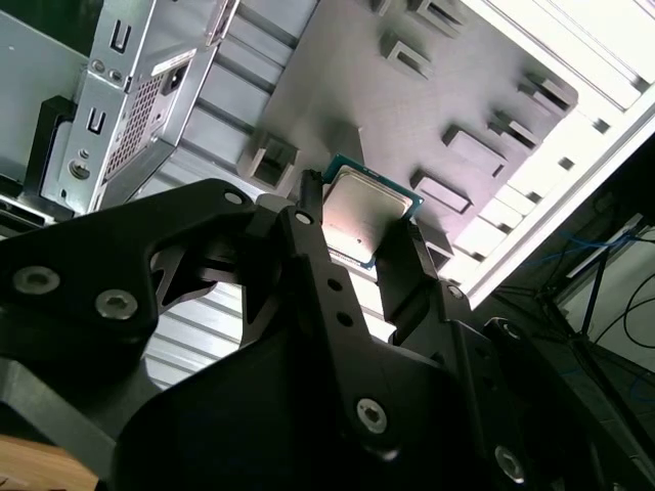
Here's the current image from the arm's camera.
Are the camera and the cpu seen at [365, 208] separated by more than 7 cm?
A) No
B) Yes
Answer: B
From the camera, how far is the point at [608, 359]?
A) 34.5 cm
B) 354.4 cm
C) 75.1 cm
D) 163.1 cm
Answer: D
need distance the cpu seen at [365, 208] to the point at [155, 203]
A) 4.2 cm
B) 8.0 cm
C) 15.3 cm
Answer: B
Quick sanity check: the point at [128, 35] more than 40 cm out from the camera?
A) Yes
B) No
Answer: B
